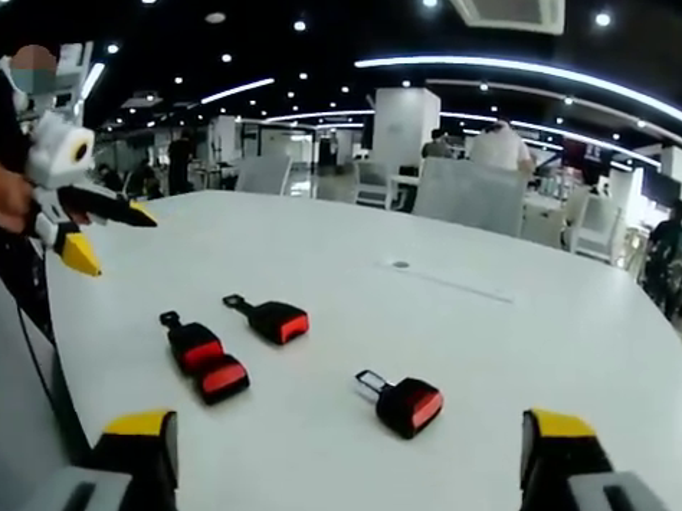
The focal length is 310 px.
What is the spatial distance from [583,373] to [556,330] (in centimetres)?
11.3

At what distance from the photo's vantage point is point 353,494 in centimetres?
16.8

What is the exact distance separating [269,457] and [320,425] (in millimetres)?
55

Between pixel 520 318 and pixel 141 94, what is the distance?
679.9 cm

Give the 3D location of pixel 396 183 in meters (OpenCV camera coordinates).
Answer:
(0.626, -0.821, 3.342)

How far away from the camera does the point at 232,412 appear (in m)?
0.24

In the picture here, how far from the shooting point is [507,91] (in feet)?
14.22

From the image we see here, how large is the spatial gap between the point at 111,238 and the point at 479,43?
448.5 cm

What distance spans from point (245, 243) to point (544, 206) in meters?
2.75

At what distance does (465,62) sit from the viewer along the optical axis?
140.96 inches

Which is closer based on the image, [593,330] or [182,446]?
[182,446]

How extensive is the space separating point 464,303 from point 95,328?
1.914ft

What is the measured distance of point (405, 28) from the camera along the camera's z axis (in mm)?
3111

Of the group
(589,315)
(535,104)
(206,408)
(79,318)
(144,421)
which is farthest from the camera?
(535,104)

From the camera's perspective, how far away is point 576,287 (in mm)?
565

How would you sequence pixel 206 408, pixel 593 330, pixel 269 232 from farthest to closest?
pixel 269 232 → pixel 593 330 → pixel 206 408

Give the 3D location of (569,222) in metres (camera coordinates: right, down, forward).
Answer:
(1.985, -0.334, 2.093)

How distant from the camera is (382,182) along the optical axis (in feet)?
10.84

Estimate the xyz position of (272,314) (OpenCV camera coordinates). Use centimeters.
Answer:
(-8.3, 7.1, 35.7)

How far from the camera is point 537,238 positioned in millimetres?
2405

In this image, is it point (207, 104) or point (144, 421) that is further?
point (207, 104)

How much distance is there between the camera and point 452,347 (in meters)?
0.35

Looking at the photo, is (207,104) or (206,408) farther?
(207,104)
